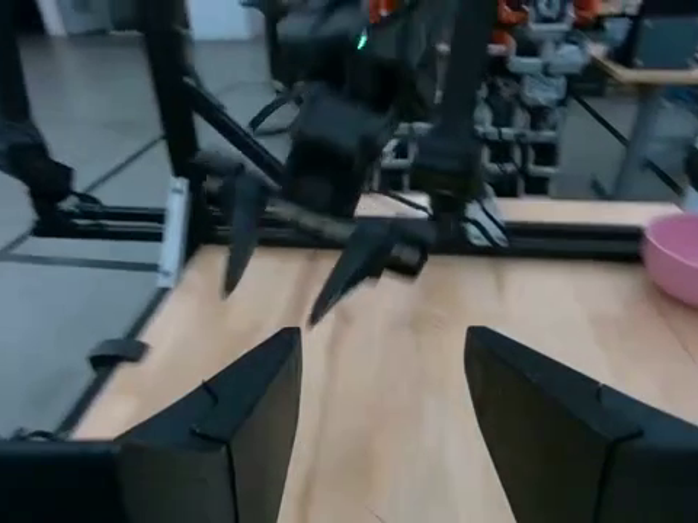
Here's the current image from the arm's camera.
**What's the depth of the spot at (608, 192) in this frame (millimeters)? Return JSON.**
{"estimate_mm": 2601}

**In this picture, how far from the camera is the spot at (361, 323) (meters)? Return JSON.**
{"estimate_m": 0.554}

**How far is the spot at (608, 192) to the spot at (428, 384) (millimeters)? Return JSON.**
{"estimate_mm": 2559}

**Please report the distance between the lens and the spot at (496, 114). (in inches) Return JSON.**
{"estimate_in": 84.3}

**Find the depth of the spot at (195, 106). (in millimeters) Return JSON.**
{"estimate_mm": 593}

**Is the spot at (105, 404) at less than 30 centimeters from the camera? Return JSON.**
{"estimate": false}

